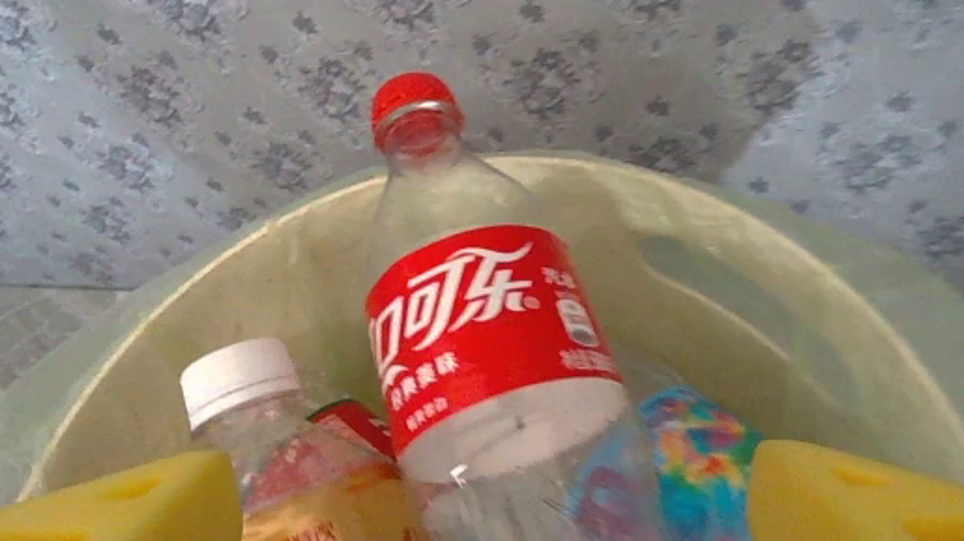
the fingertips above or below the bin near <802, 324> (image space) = below
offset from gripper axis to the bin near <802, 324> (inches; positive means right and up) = [3.8, -2.2]
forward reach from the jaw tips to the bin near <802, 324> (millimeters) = 115
